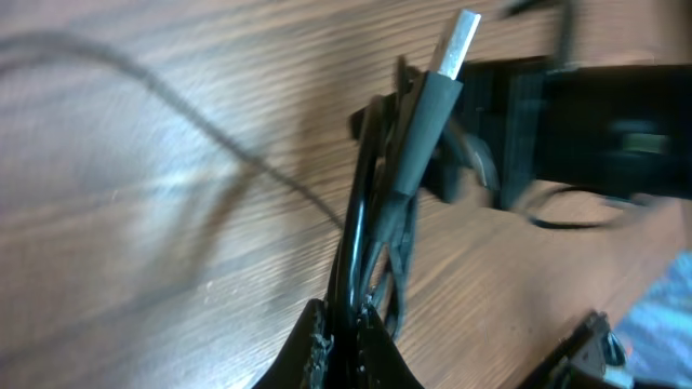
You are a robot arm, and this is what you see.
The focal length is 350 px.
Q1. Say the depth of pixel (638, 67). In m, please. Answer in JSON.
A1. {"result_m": 0.152}

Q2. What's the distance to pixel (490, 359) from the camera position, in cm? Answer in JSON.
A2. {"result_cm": 41.5}

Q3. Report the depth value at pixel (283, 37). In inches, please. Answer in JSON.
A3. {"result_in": 11.4}

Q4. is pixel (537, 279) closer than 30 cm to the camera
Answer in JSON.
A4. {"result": false}

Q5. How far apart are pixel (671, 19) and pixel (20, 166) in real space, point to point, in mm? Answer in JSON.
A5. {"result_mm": 1033}

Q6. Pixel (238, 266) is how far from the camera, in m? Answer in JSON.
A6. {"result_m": 0.268}

